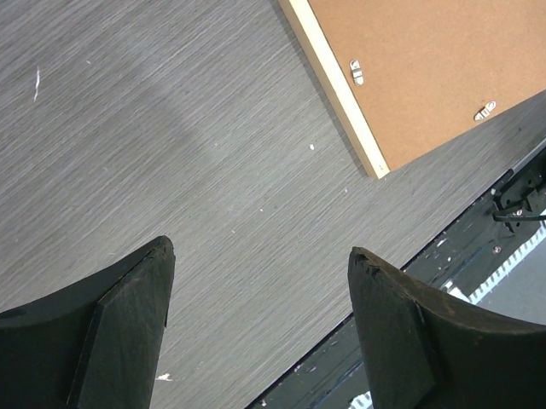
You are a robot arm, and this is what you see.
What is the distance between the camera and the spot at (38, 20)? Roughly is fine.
27 centimetres
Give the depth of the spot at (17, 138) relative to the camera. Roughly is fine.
29 centimetres
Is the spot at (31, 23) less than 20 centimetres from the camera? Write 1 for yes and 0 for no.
0
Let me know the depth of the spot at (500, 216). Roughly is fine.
47 centimetres
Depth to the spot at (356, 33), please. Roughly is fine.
33 centimetres
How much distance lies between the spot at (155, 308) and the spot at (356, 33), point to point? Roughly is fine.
30 centimetres
